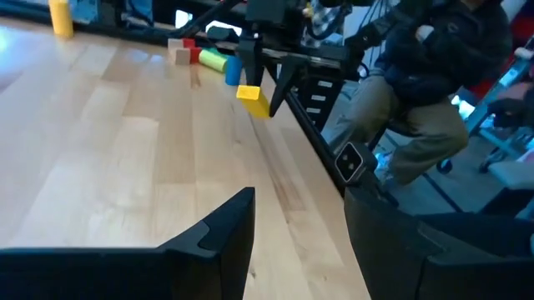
### The gripper's maximum opening is 1 cm. Is the yellow block at (251, 96) too wide to go between the fingers?
Yes

### Would a robot that picked up the blue cylinder and carried it to the yellow block at (251, 96) need to move it farther from the camera or closer to the camera?
Closer

